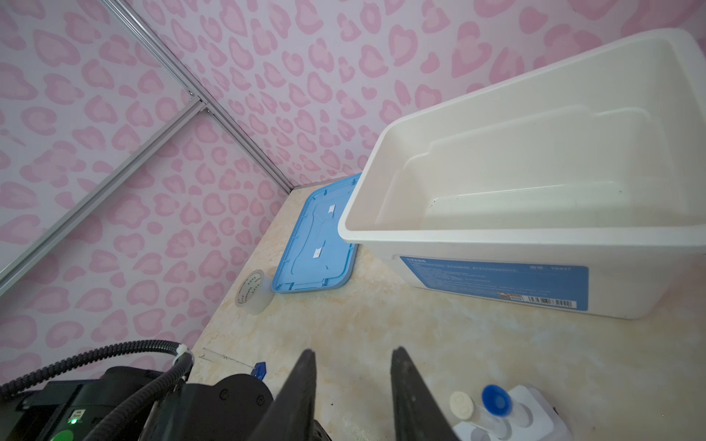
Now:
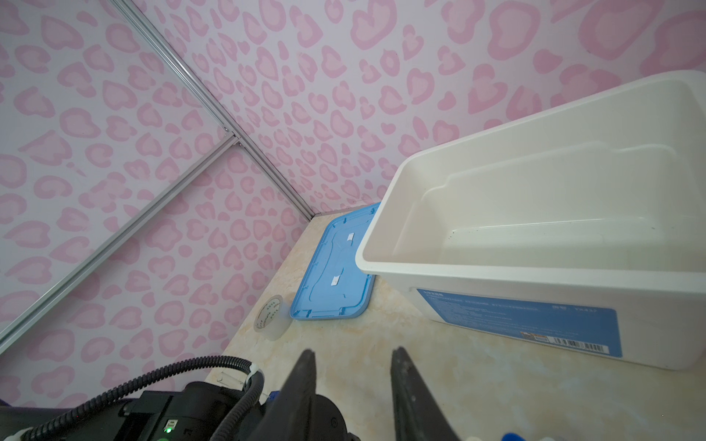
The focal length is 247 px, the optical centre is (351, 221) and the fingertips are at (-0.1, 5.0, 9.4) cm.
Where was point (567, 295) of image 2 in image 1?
[545, 255]
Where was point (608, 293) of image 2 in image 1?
[584, 251]
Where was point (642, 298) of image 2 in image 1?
[614, 254]
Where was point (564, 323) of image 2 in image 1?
[539, 282]
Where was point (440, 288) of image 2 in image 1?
[423, 254]
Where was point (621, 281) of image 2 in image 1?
[598, 238]
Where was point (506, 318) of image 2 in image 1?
[485, 281]
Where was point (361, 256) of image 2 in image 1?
[344, 226]
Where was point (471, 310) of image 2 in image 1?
[452, 274]
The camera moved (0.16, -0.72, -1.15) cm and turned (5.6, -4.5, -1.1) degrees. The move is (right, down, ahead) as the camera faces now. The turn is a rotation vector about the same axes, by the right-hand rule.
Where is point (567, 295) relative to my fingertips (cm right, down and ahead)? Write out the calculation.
Same point in image 1: (545, 255)
Lens distortion: small
Corrected for the turn = (545, 255) rotated by (-5.6, 4.5, 1.1) degrees = (582, 288)
Shift in x = 582 - 567 = 15 px
Pixels from centre = 582 - 351 = 231 px
Depth = (focal length · move right - pixels from centre · move ahead) / shift = (247 · 0.16 - 231 · (-1.15)) / 15 = (39.52 - (-265.65)) / 15 = 305.17 / 15 = 20.3 cm
Right of the camera ≈ 17.8 cm
Down from the camera ≈ 5.8 cm
From the fingertips = (right, down, depth) - fingertips = (17.8, 5.8, 20.3) - (-0.1, 5.0, 9.4) = (17.9, 0.8, 10.9) cm
Is that point where the fingertips would close? no
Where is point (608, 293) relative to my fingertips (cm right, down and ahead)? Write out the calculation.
Same point in image 1: (584, 251)
Lens distortion: small
Corrected for the turn = (584, 251) rotated by (-5.6, 4.5, 1.1) degrees = (628, 285)
Shift in x = 628 - 608 = 20 px
Pixels from centre = 628 - 351 = 277 px
Depth = (focal length · move right - pixels from centre · move ahead) / shift = (247 · 0.16 - 277 · (-1.15)) / 20 = (39.52 - (-318.55)) / 20 = 358.07 / 20 = 17.9 cm
Right of the camera ≈ 18.7 cm
Down from the camera ≈ 4.9 cm
From the fingertips = (right, down, depth) - fingertips = (18.7, 4.9, 17.9) - (-0.1, 5.0, 9.4) = (18.8, -0.1, 8.5) cm
Is that point where the fingertips would close? no
